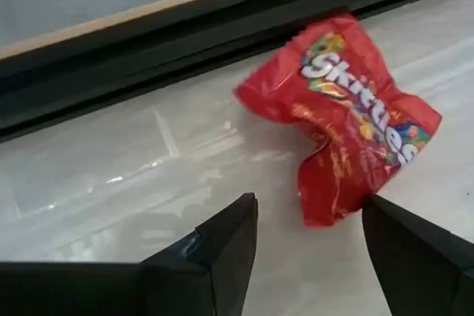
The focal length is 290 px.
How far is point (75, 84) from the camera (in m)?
0.10
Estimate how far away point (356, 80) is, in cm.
10.9
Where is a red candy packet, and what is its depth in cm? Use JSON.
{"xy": [349, 126], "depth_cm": 10.2}
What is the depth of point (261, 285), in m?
0.11
